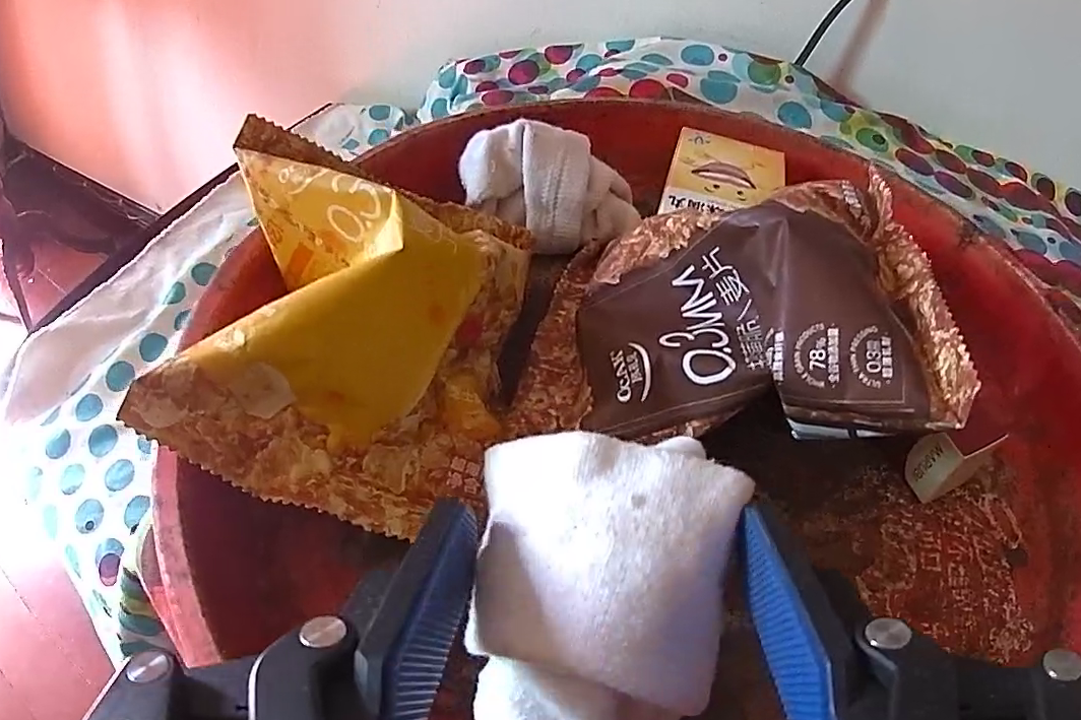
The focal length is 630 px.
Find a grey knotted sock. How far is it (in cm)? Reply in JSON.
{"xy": [534, 181], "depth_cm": 22.0}
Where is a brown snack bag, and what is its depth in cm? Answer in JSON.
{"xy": [748, 333], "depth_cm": 15.0}
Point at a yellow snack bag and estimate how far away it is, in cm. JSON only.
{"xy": [352, 333], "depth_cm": 13.4}
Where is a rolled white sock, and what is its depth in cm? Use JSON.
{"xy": [606, 598], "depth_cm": 10.4}
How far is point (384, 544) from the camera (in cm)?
15.8
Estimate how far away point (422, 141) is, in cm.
23.7
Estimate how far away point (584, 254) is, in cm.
23.2
